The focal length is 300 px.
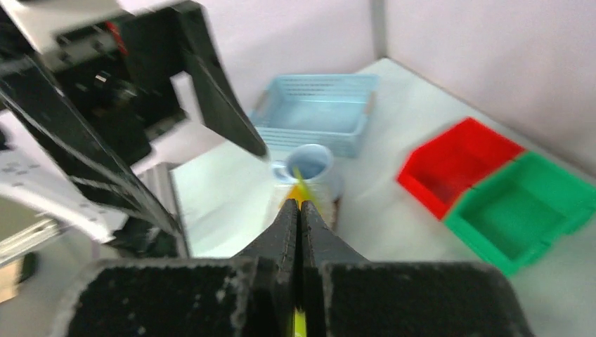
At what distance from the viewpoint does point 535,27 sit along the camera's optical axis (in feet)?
1.637

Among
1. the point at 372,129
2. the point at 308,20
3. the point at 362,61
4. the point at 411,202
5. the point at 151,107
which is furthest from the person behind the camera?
the point at 362,61

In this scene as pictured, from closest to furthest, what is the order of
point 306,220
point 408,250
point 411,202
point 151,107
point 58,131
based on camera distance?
point 306,220 → point 58,131 → point 151,107 → point 408,250 → point 411,202

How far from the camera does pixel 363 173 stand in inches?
25.55

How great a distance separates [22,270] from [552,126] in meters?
1.181

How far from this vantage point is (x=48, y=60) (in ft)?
0.582

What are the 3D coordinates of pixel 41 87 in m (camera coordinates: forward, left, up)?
(0.162, 0.140, 0.045)

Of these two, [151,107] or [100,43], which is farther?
[151,107]

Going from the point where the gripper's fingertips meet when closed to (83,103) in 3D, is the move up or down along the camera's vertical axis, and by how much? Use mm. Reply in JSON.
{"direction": "up", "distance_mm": 61}

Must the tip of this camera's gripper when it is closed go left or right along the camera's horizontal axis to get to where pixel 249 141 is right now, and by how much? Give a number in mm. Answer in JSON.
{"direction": "left", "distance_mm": 38}

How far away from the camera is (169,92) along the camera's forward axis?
0.256m

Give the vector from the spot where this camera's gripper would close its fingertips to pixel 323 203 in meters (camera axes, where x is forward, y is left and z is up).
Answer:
(0.357, -0.039, -0.040)

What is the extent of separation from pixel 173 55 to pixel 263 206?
1.526 feet

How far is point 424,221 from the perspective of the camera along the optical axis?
54.1 centimetres

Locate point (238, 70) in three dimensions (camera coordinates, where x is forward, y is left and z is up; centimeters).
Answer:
(78.9, 16.2, 26.0)

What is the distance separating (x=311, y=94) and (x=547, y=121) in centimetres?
53.0

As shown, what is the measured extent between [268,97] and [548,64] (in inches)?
23.39

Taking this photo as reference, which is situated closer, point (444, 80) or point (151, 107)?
point (151, 107)

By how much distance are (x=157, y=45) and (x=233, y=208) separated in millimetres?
499

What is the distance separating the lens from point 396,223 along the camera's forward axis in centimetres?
55.4

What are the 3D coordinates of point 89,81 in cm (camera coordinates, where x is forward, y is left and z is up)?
(19.9, 14.1, 5.9)

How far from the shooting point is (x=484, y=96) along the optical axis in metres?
0.661

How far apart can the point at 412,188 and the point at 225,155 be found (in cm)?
48.5

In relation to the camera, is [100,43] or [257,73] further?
[257,73]

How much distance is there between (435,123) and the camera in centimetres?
68.4

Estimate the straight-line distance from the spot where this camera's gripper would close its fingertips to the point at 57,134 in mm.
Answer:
141

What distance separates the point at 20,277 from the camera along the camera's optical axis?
27.52 inches
